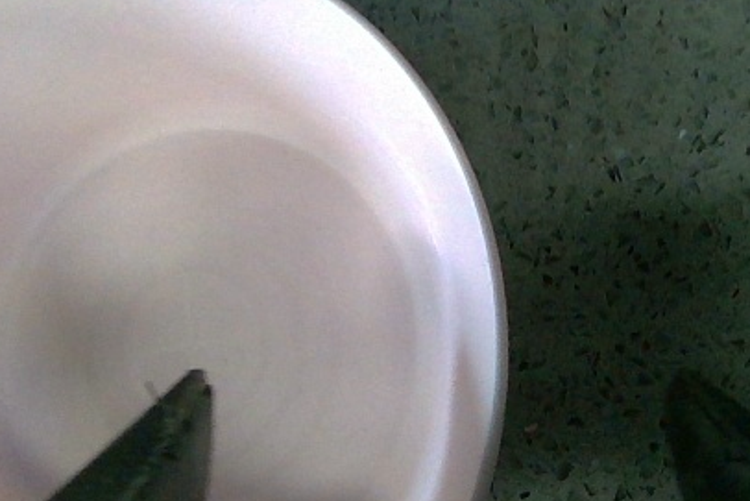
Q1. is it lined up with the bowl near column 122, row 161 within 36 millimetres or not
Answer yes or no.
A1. no

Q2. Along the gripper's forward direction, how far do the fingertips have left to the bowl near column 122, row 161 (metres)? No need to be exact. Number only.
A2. 0.06

